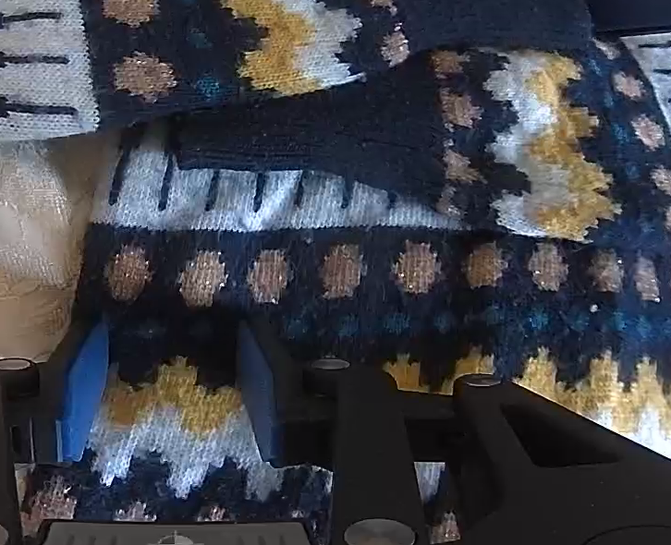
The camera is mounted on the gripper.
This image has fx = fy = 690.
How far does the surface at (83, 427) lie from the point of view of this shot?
105 millimetres
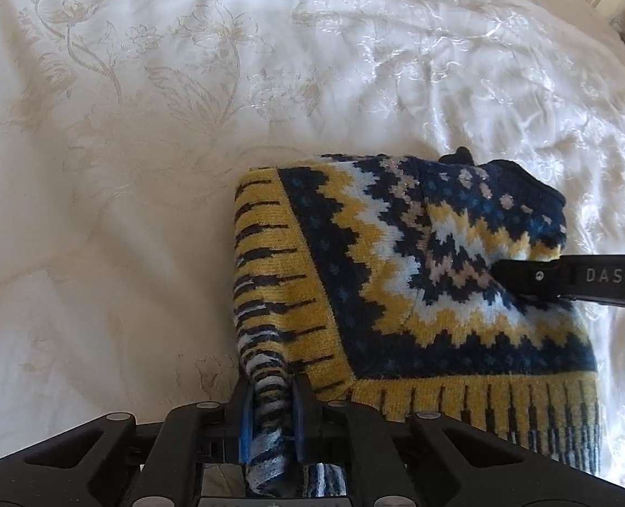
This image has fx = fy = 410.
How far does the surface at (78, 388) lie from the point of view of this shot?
147 millimetres
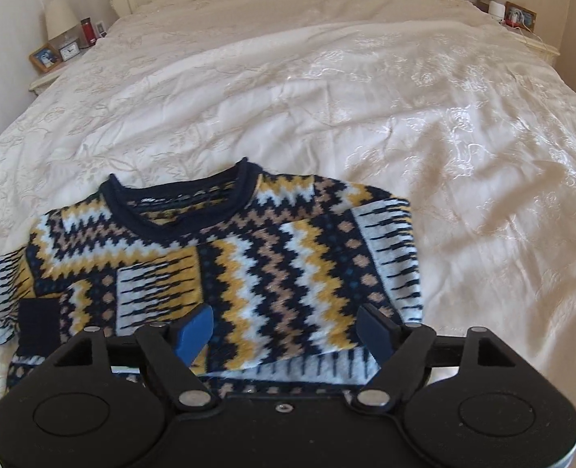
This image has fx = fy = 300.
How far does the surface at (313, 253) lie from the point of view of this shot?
260 millimetres
